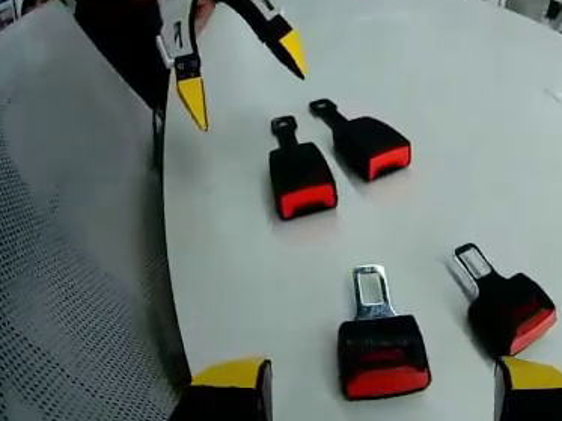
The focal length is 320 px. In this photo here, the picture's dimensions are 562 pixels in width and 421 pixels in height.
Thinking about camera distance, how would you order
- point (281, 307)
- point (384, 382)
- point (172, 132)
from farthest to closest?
point (172, 132), point (281, 307), point (384, 382)

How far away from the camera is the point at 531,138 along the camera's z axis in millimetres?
307

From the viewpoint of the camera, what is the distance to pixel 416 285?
20.3cm

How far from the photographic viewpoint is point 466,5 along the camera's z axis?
32.01 inches

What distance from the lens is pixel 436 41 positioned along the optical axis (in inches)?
21.76

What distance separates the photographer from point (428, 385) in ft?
0.492

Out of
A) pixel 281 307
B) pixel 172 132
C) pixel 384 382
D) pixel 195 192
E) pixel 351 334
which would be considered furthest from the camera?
pixel 172 132

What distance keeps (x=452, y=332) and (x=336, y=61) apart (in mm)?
467

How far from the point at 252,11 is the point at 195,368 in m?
0.268

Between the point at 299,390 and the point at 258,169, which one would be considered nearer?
the point at 299,390

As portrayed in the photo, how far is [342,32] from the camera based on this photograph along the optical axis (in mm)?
603

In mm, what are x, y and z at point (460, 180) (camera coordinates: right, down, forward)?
(168, -31, 268)

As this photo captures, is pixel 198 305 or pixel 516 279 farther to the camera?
pixel 198 305

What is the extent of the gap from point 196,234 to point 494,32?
862mm

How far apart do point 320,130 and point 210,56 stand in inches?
16.19

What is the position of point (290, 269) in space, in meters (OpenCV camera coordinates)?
(0.006, 0.043, 0.232)

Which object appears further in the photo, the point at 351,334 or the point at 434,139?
the point at 434,139

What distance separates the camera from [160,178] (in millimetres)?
352

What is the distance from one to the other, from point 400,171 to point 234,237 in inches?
6.47

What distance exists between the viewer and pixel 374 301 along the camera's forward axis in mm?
201

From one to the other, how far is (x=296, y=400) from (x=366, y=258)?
11.4cm

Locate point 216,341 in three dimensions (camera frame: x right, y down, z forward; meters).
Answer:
(-0.048, 0.086, 0.201)

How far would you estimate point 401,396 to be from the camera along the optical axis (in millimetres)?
154
